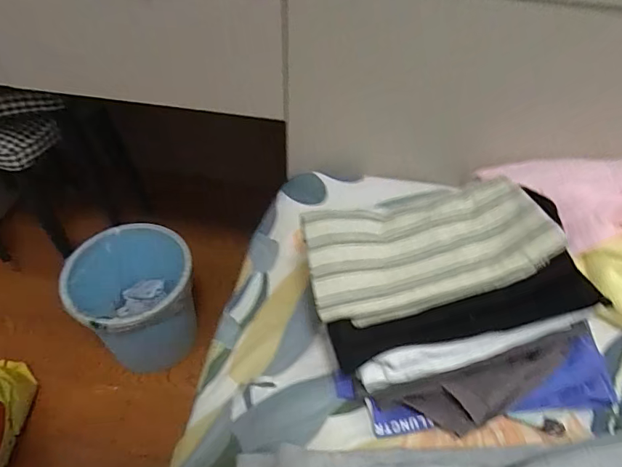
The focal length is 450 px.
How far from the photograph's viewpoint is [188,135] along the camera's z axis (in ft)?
3.785

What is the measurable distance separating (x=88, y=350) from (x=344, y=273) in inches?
34.17

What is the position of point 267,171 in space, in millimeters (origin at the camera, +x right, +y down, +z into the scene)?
(-125, -176, 1268)

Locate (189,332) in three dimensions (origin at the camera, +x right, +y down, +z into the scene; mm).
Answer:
(-285, 230, 1045)

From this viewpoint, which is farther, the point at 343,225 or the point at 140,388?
the point at 140,388

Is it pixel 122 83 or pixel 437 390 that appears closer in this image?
pixel 437 390

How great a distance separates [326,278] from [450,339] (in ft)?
0.411

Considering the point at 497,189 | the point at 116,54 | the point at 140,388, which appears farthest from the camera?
the point at 140,388

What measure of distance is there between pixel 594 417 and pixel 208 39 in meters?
0.635

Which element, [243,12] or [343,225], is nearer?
[343,225]

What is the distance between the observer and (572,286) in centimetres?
40.6

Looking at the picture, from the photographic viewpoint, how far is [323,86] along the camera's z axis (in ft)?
2.150

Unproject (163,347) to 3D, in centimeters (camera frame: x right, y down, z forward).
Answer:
(-34.4, 26.6, 104.5)

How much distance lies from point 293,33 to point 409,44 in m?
0.156

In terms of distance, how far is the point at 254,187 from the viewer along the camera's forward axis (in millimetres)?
1321

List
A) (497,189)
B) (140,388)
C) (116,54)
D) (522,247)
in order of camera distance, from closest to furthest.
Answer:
(522,247) → (497,189) → (116,54) → (140,388)

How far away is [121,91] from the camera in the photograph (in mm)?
674

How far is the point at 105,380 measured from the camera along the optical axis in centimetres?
100.7

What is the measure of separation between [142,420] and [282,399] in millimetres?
658

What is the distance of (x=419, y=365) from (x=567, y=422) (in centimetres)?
16.3

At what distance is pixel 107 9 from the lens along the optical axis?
60.6cm

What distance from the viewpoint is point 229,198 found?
4.440ft

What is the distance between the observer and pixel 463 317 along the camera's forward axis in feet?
1.337
